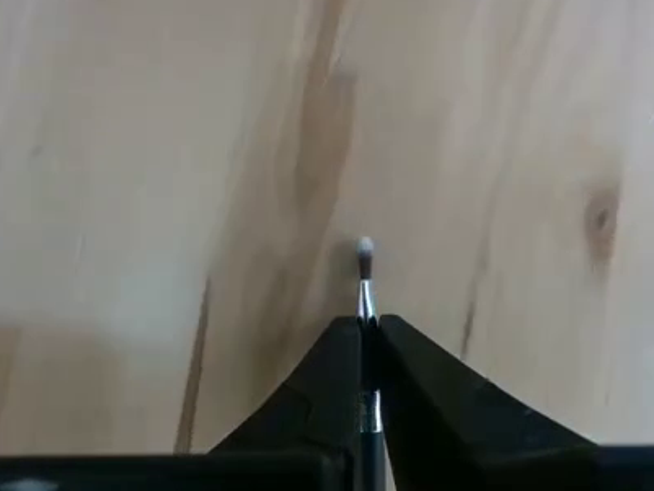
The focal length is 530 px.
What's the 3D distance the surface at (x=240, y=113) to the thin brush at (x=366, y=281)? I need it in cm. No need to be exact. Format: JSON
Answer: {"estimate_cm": 4}
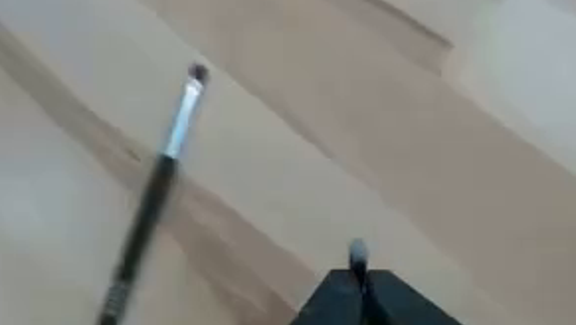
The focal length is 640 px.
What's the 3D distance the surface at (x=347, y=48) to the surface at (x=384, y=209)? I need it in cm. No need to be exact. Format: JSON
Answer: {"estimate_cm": 6}
